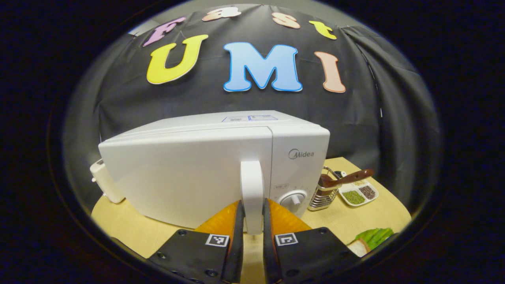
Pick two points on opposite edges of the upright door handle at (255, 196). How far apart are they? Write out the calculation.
Real size ~ 2.2 cm
Edges: (241, 198), (264, 196)
Size in the image = sqrt((264 - 241)**2 + (198 - 196)**2) = 23 px
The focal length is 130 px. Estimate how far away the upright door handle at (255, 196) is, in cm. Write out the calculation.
Depth = focal length * real size / size in the image = 130 * 2.2 / 23 = 12.4 cm
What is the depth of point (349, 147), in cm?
58.7
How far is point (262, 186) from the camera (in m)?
0.12
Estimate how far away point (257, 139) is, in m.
0.13
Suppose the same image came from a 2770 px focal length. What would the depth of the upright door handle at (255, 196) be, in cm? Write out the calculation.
Depth = focal length * real size / size in the image = 2770 * 2.2 / 23 = 265.0 cm
